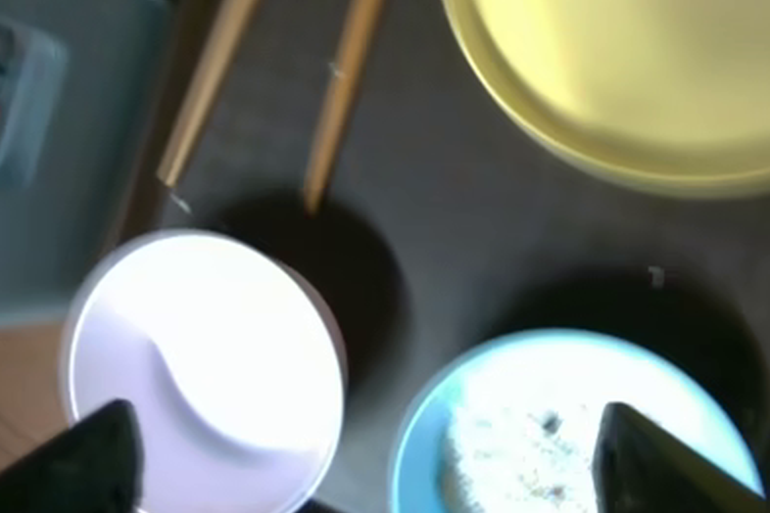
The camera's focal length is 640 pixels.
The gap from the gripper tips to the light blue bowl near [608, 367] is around 162 millimetres.
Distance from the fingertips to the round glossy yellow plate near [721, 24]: 226 millimetres.
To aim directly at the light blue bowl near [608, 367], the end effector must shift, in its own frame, down.
